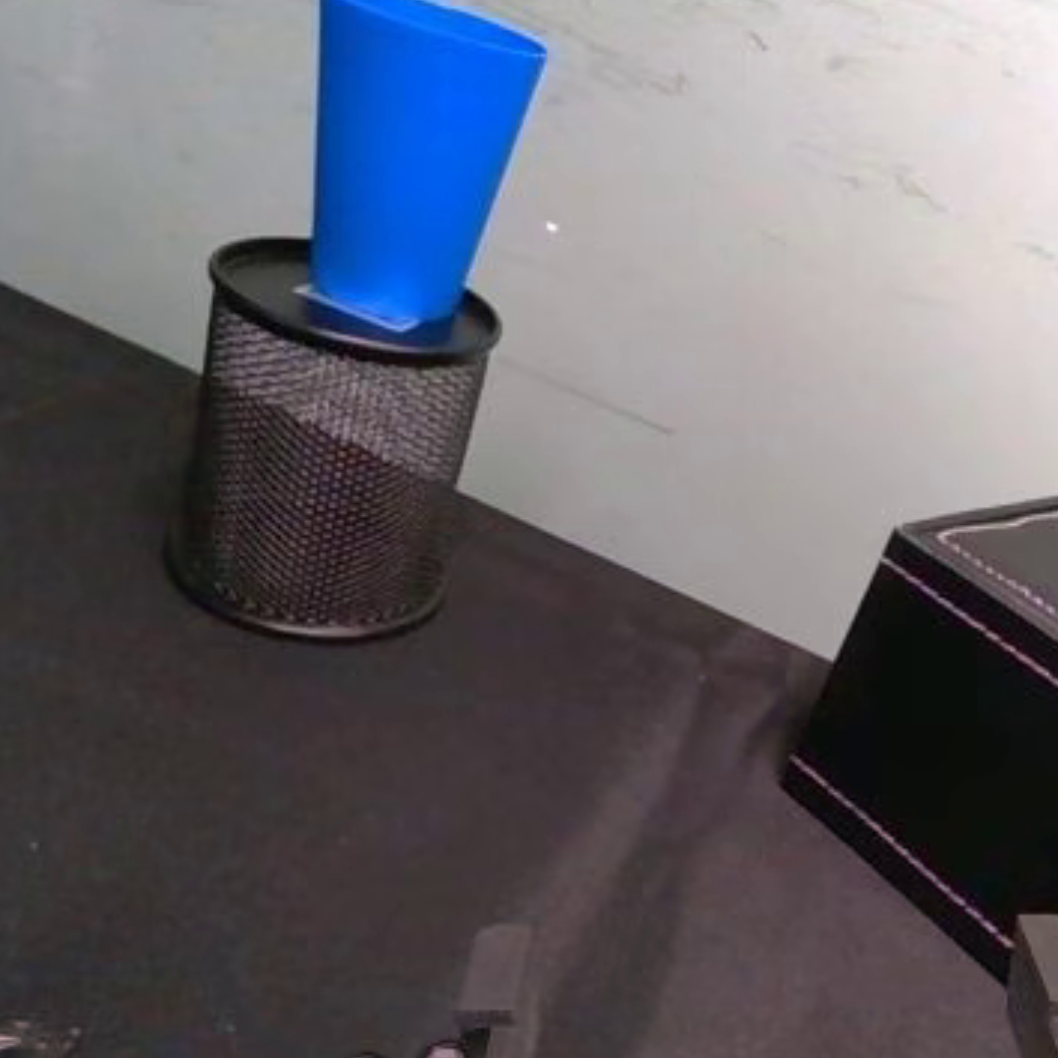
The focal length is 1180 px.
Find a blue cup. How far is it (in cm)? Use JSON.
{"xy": [428, 85], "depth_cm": 30.6}
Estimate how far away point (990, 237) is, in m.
0.606
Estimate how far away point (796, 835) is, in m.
0.350
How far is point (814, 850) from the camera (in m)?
0.347
